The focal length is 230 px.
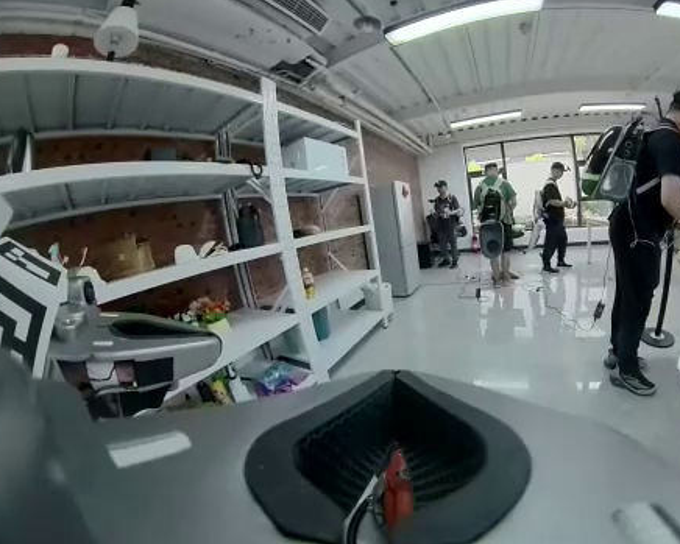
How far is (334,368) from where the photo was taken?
5.662ft

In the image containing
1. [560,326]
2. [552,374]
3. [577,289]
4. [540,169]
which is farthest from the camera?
[540,169]

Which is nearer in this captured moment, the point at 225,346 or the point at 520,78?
the point at 225,346

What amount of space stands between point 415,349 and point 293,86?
2621 millimetres

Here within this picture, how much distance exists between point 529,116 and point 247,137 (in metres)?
5.02

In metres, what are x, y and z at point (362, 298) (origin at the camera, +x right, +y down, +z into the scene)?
(0.275, 0.333, 2.937)

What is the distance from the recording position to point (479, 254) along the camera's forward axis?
4456 millimetres

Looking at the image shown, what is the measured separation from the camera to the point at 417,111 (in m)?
3.20

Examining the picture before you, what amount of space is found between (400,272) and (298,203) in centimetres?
146.3

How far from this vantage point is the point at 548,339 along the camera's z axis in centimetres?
127.4

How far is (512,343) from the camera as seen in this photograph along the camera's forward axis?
4.560 feet

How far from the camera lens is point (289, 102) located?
2.14m

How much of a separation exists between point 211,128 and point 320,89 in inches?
51.21

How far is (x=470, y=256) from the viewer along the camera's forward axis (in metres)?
4.43

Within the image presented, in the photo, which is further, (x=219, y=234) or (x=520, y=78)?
(x=520, y=78)

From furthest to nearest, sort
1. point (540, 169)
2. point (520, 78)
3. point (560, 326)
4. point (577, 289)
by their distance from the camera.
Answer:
point (540, 169) → point (520, 78) → point (577, 289) → point (560, 326)

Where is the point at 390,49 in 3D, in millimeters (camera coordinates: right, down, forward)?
(389, -2316, 1860)

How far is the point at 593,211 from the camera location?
10.286 ft

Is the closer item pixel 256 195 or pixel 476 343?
pixel 476 343

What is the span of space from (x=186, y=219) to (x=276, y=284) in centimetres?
85.3

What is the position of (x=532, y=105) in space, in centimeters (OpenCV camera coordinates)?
(317.1, -299.2, 268.0)

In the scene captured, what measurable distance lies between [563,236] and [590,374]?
8.753ft

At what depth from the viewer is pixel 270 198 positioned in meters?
1.25
